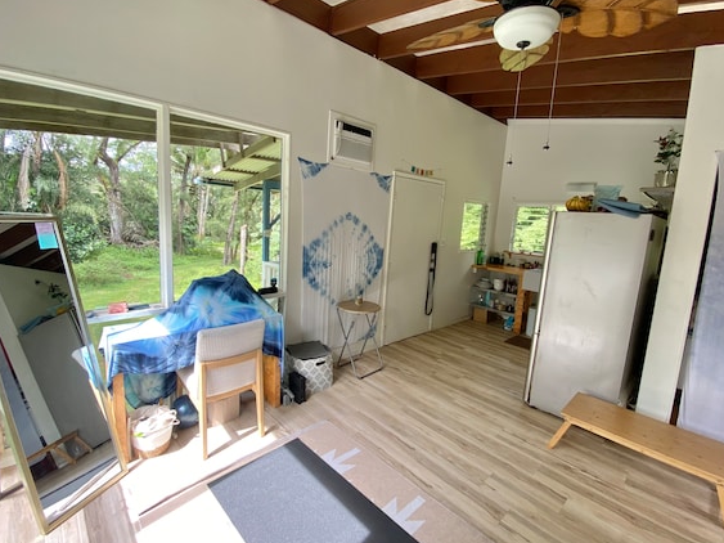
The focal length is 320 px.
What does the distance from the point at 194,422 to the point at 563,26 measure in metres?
3.31

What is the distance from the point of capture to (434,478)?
208 cm

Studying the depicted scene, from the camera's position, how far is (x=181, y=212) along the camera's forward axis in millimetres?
2416

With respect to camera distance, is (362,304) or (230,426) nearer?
(230,426)

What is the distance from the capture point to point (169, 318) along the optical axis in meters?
2.25

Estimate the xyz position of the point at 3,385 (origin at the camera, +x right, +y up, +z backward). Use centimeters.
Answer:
(-164, -52, -151)

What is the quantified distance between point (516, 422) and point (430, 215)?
8.43 ft

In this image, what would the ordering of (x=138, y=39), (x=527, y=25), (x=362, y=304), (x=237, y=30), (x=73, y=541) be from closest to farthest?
(x=527, y=25), (x=73, y=541), (x=138, y=39), (x=237, y=30), (x=362, y=304)

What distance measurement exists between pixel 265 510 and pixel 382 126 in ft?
11.4

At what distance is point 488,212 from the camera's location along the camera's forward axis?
5248 mm

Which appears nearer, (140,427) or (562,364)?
(140,427)

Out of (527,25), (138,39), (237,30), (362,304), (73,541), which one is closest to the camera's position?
(527,25)

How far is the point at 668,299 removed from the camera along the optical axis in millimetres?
2479

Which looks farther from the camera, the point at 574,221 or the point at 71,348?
the point at 574,221

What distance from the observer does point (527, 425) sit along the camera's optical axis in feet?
8.74

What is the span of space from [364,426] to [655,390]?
2.34 metres

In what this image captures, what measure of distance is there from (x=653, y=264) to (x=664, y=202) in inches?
39.4

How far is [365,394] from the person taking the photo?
298cm

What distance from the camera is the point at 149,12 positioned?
2.04m

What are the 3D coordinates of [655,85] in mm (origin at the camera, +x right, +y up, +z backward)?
(3162, 2007, -3393)

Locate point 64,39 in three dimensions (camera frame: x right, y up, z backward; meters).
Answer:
(-1.68, 1.32, -1.81)

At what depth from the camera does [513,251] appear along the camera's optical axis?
527cm

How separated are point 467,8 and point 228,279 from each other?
2.95 metres
